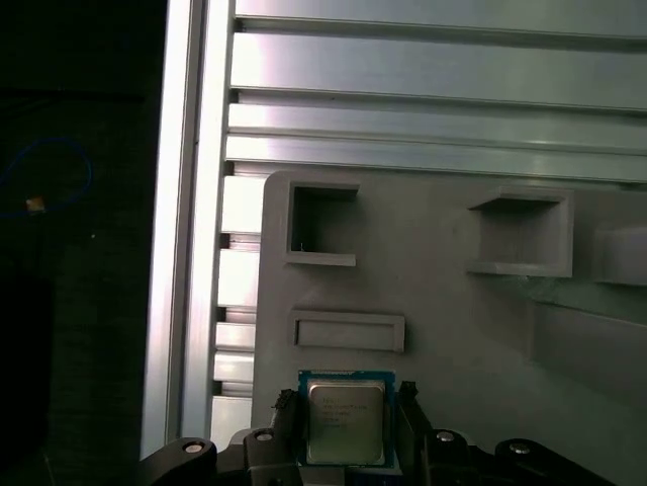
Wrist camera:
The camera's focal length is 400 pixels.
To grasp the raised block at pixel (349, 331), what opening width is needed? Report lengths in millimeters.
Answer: 19 mm
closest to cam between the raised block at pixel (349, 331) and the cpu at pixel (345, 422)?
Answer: the cpu
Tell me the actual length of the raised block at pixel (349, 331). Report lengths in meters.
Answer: 0.057 m
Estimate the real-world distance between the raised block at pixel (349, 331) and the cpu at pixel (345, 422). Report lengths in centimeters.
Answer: 6.5 cm
